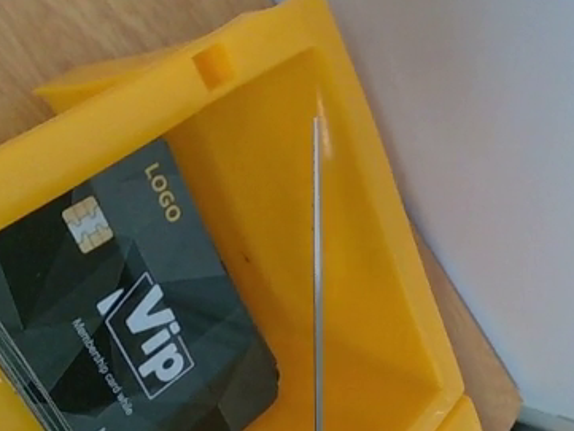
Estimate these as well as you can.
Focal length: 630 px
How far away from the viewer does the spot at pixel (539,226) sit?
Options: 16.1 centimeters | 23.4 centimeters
23.4 centimeters
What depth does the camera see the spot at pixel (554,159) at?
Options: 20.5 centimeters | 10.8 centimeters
20.5 centimeters
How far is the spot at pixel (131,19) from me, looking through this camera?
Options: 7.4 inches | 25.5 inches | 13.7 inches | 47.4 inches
7.4 inches
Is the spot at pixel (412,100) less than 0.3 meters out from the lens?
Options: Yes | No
Yes
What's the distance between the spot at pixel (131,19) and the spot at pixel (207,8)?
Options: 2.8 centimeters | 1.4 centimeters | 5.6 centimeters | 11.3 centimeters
2.8 centimeters
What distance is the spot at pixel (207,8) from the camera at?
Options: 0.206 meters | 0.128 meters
0.206 meters
